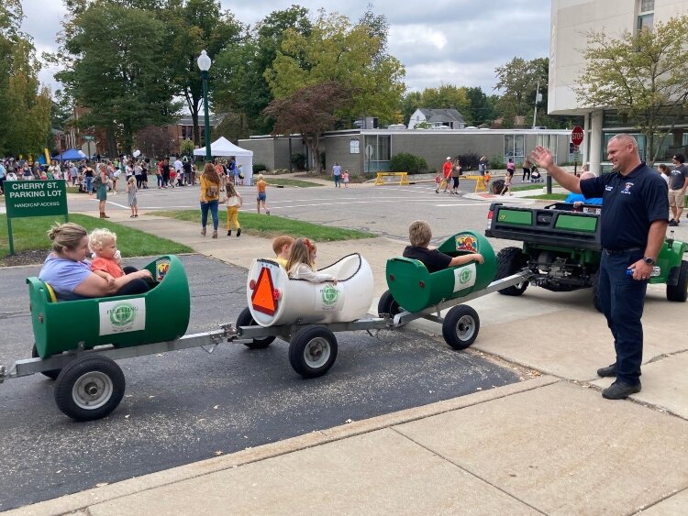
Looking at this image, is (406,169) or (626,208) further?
(406,169)

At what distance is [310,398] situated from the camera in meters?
5.06

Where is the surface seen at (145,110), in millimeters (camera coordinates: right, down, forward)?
(-19132, -14228, 62156)

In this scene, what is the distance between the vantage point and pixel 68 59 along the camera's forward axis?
69.4m

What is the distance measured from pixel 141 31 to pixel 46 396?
6344cm

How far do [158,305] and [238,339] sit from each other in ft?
2.73

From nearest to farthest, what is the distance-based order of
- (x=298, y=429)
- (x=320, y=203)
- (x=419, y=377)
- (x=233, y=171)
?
(x=298, y=429)
(x=419, y=377)
(x=320, y=203)
(x=233, y=171)

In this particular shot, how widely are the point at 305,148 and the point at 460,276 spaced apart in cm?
4628

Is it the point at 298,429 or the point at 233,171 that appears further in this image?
the point at 233,171

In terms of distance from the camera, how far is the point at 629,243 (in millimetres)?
4816

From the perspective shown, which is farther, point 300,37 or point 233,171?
point 300,37

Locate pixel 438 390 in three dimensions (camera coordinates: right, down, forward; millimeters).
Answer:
(762, 1077, 5227)

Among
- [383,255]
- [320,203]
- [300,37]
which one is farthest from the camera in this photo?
[300,37]

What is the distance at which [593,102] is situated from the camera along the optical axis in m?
25.9

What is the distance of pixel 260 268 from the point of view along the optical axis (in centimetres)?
559

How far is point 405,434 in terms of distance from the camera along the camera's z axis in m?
4.31

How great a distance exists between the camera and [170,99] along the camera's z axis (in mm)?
70188

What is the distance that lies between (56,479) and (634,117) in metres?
27.2

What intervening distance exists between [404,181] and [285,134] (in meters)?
11.1

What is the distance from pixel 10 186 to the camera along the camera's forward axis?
11414 mm

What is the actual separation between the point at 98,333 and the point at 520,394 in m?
3.22

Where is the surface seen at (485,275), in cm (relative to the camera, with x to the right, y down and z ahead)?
(148, 18, 672)

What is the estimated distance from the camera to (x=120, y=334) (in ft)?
15.7
